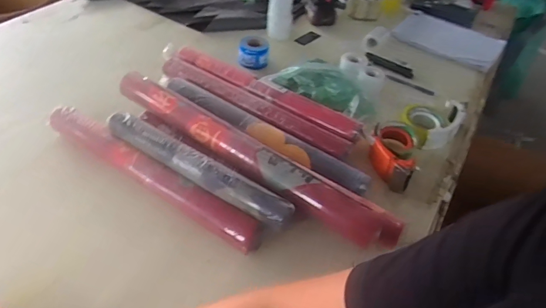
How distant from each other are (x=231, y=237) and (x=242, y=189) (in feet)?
0.269

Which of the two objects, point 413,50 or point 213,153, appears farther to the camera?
point 413,50

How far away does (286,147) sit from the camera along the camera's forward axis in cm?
80.9

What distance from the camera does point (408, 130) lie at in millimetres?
891

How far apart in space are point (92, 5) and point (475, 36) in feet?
3.947

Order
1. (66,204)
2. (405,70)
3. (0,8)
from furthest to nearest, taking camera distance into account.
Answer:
(0,8) > (405,70) > (66,204)

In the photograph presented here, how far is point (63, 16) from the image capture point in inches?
47.49

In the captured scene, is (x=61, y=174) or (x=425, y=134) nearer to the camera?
(x=61, y=174)

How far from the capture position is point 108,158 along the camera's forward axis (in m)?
0.765

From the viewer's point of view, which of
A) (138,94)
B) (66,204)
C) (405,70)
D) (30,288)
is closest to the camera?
(30,288)

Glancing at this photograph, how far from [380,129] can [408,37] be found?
0.520m

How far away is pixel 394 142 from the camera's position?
0.900 meters

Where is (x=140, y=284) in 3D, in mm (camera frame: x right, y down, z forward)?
(-219, 216, 679)

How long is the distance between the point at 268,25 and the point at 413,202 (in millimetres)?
709

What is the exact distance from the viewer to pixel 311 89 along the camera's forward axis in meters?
0.992

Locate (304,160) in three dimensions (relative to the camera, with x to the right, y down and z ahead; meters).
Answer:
(0.061, 0.012, 0.788)

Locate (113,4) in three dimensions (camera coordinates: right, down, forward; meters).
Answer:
(-0.494, -0.463, 1.275)

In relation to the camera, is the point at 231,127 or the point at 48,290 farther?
the point at 231,127

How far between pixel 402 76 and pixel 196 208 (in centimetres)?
71.6

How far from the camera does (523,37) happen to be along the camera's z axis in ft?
5.391

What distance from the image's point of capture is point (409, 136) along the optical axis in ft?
2.917

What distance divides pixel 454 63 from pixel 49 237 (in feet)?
3.677

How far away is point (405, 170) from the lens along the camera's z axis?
770 mm
